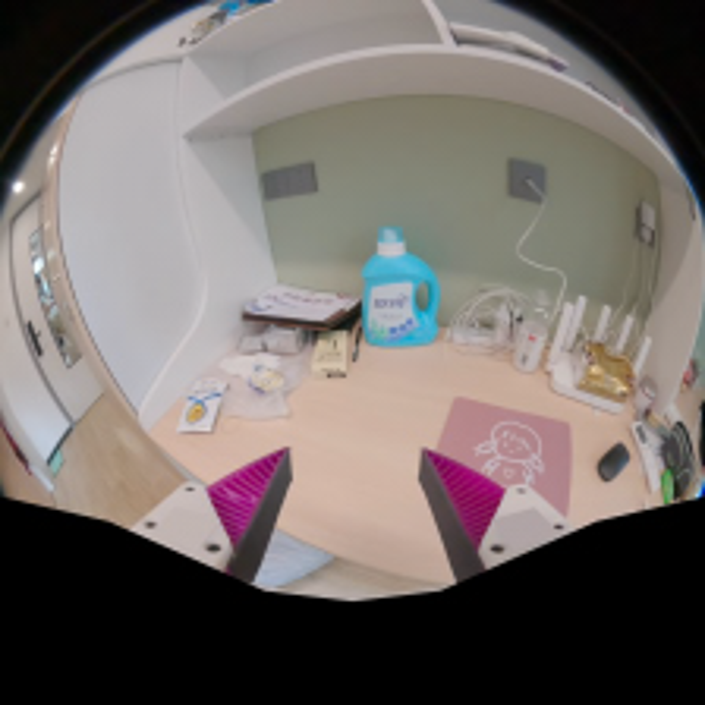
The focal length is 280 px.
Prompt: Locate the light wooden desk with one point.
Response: (363, 426)

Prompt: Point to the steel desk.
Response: can't see any steel desk

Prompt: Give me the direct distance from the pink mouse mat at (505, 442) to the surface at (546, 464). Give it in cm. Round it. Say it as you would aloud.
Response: nine centimetres

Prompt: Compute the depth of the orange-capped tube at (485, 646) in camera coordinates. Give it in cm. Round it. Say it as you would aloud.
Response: no orange-capped tube visible

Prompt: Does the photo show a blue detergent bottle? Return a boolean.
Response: true

